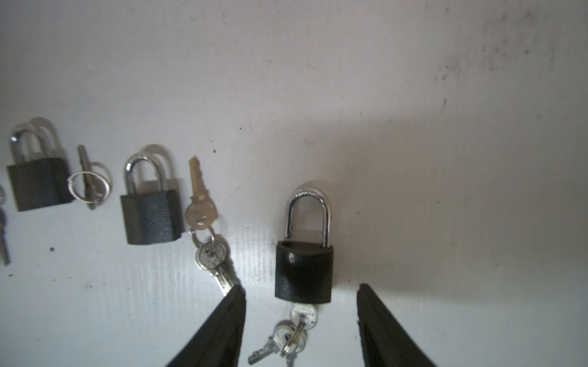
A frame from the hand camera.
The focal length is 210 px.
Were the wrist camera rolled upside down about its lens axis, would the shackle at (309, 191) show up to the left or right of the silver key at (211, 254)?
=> left
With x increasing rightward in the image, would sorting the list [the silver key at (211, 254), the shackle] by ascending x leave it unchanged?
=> yes
